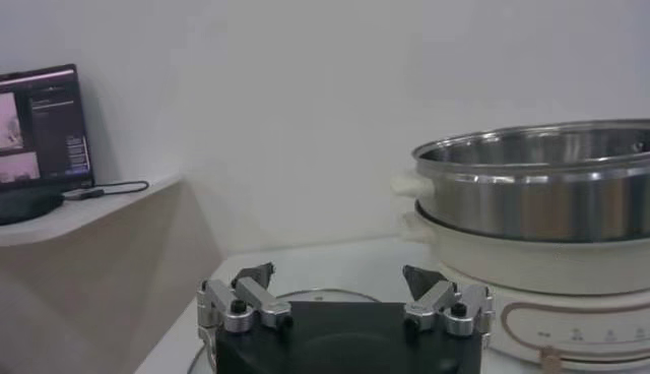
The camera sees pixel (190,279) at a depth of 80.0cm.
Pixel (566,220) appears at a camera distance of 29.4cm.
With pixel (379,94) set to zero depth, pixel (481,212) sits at -34.9cm.
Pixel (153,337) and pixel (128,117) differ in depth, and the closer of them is pixel (128,117).
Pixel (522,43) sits 64.5cm from the camera.
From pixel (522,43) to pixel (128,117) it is 82.1cm.
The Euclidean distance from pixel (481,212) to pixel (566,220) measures 7.0cm.
